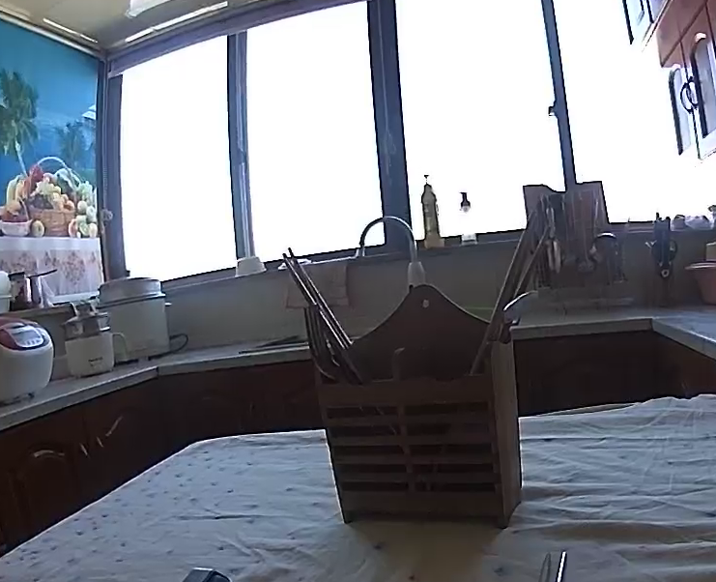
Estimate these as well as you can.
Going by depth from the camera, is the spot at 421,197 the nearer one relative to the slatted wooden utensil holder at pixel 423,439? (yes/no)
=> No
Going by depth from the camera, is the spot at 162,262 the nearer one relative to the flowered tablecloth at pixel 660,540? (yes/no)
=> No
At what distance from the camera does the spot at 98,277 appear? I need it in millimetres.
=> 2536 millimetres
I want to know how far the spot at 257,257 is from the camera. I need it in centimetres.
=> 237.5 centimetres
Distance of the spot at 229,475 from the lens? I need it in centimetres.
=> 64.8 centimetres
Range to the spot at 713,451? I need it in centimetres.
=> 47.8 centimetres
